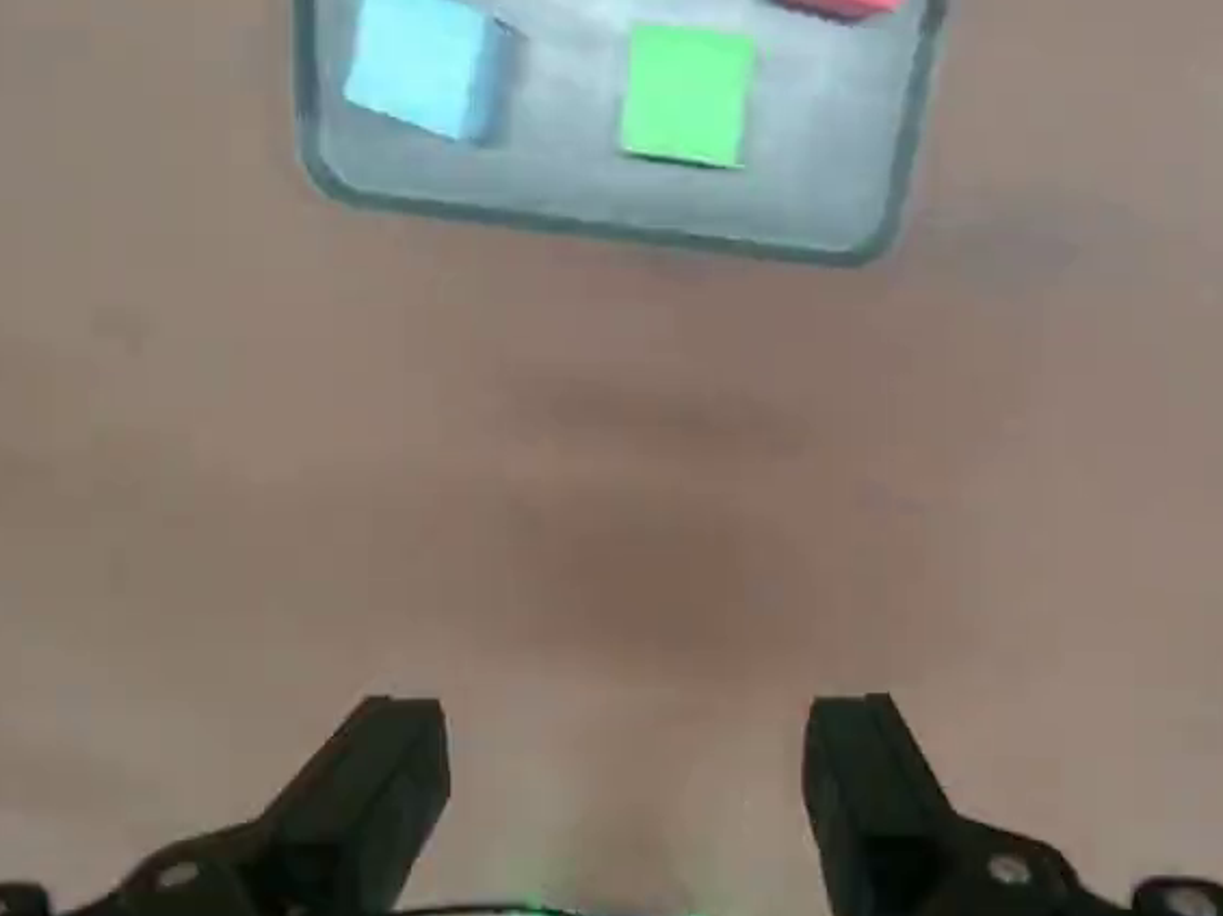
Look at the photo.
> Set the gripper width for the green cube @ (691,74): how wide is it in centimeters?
5.9 cm
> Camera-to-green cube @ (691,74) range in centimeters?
41.6 cm
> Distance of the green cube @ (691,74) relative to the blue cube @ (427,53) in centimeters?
13.3 cm
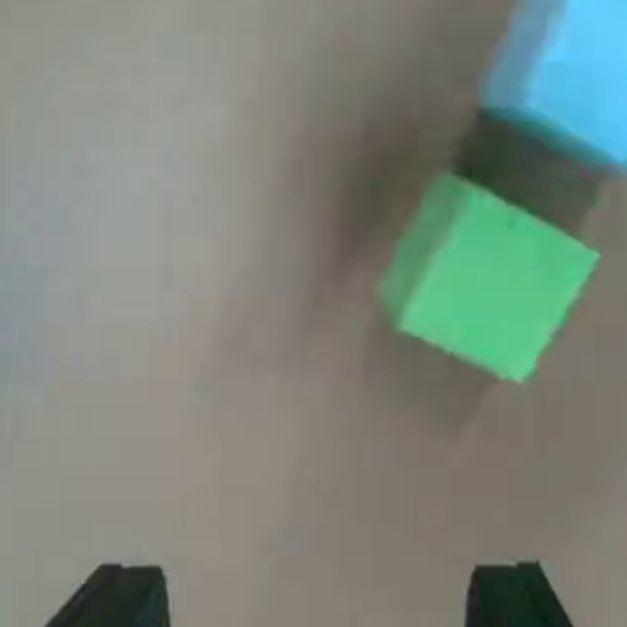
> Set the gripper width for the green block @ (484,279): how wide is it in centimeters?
8.0 cm
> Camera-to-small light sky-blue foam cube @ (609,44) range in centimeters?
25.2 cm
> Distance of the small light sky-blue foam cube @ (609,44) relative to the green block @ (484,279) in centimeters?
9.6 cm
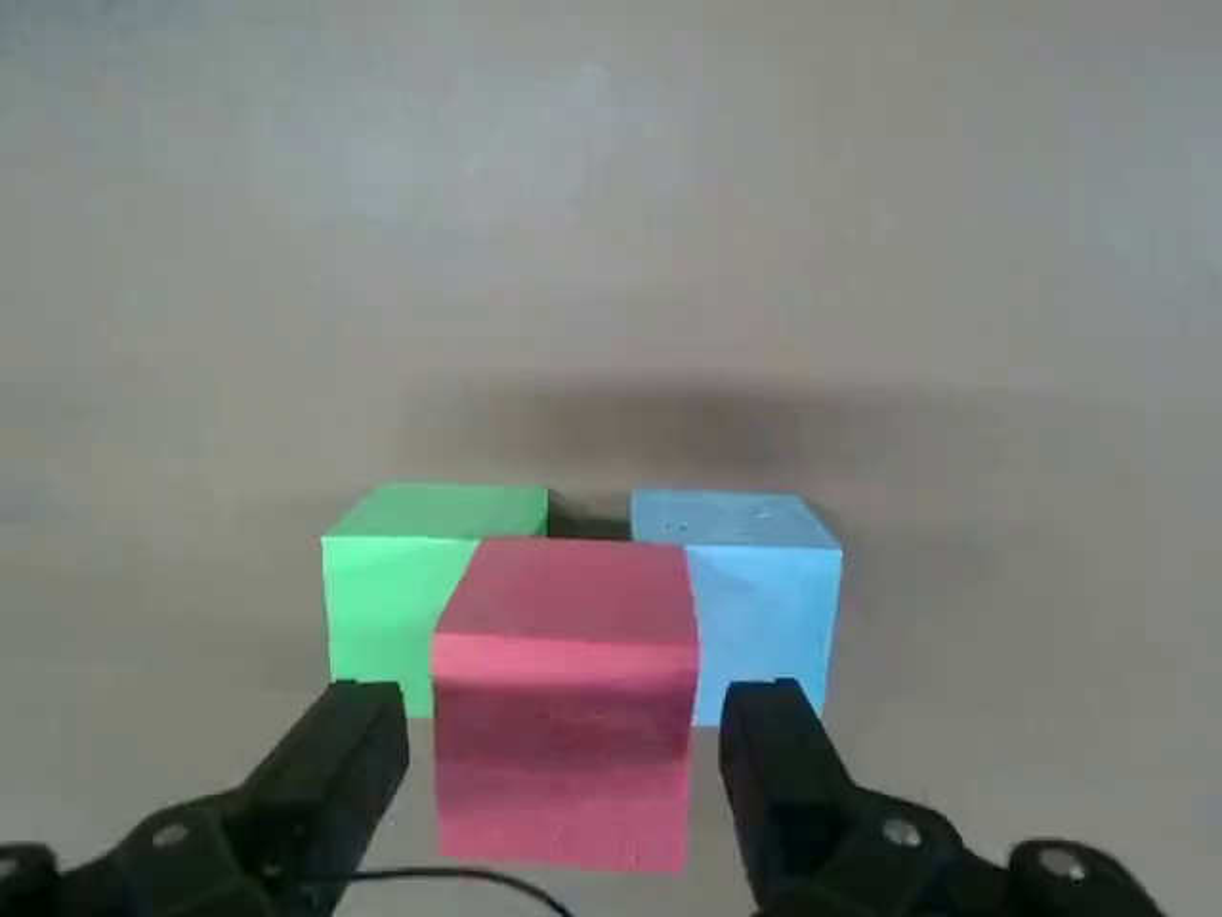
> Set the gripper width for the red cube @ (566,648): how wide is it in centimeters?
5.7 cm
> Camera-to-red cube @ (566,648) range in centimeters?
16.1 cm
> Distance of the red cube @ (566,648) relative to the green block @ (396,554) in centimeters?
8.0 cm
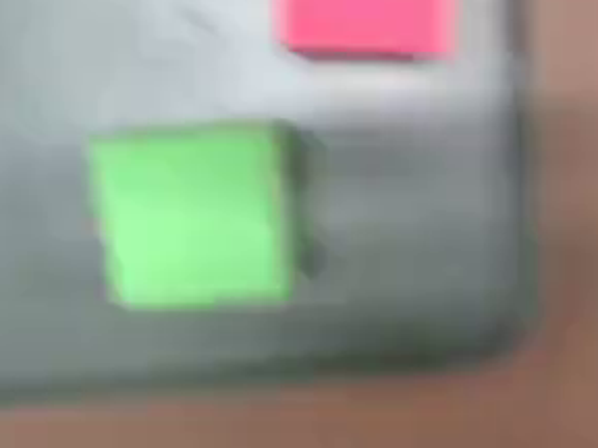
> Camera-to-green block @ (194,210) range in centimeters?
28.9 cm
